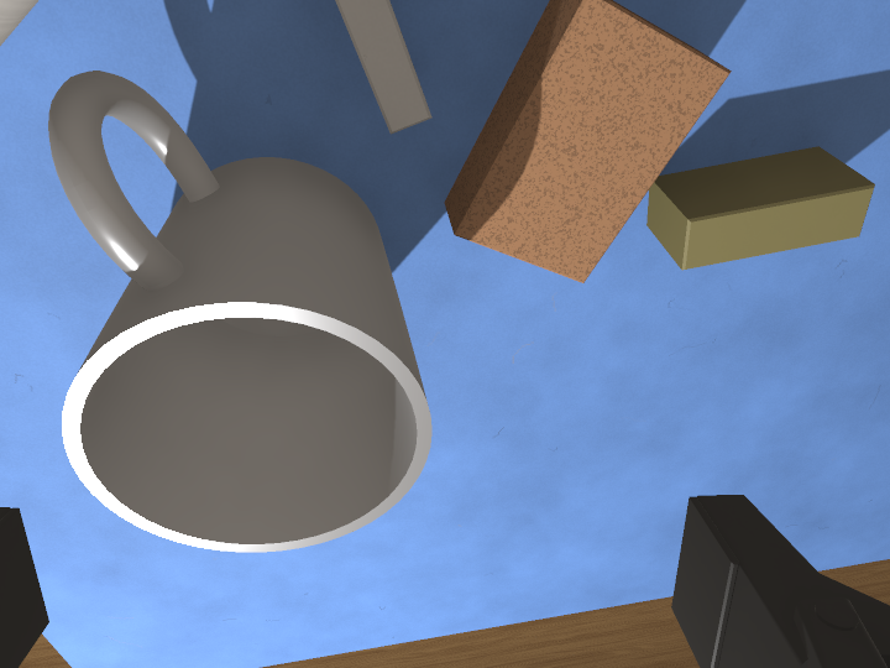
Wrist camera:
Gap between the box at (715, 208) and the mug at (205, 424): 95 mm
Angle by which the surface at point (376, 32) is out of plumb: 90°
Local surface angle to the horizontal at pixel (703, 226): 1°
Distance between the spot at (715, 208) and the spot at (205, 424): 177 mm
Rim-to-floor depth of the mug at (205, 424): 88 mm
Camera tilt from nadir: 39°
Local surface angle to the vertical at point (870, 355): 90°
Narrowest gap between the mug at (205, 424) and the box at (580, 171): 23 mm
